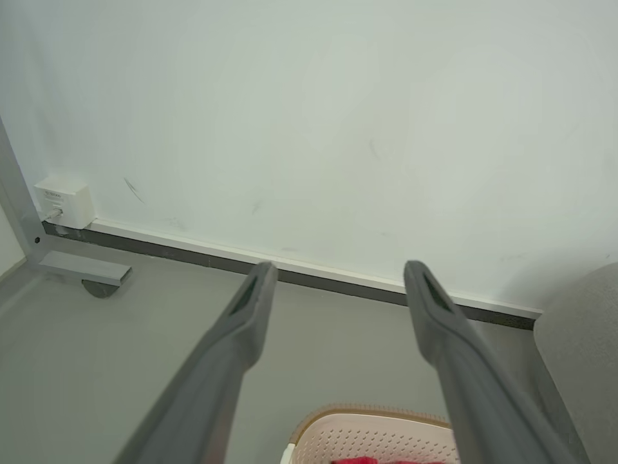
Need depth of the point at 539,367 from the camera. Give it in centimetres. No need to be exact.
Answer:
That's 57 cm.
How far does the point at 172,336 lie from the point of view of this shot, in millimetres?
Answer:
I'd say 626 mm.
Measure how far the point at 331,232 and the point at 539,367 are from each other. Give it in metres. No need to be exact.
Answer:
0.50 m
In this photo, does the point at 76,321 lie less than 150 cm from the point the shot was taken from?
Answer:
yes
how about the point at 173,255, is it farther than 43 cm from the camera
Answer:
yes
